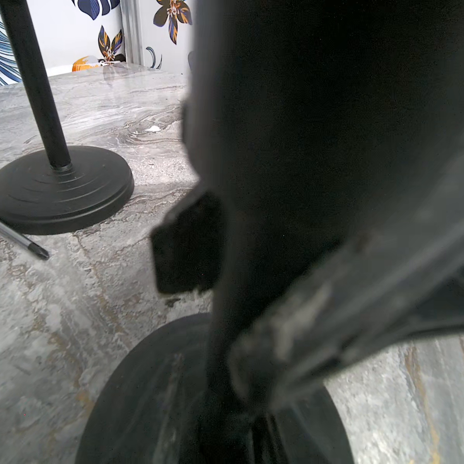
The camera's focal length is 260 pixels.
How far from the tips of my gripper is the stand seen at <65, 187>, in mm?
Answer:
It's 184 mm.
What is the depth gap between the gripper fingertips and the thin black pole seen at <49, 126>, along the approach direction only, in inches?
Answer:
Roughly 5.7 in ahead of the tips.
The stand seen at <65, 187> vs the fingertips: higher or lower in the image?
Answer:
In the image, the stand seen at <65, 187> appears higher than the fingertips.
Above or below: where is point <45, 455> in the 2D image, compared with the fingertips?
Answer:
Point <45, 455> appears below the fingertips in the 2D image.
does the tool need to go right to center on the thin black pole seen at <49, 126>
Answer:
no
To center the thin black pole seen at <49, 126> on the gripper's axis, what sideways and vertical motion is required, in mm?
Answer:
The gripper should go 129 mm left and 57 mm up.
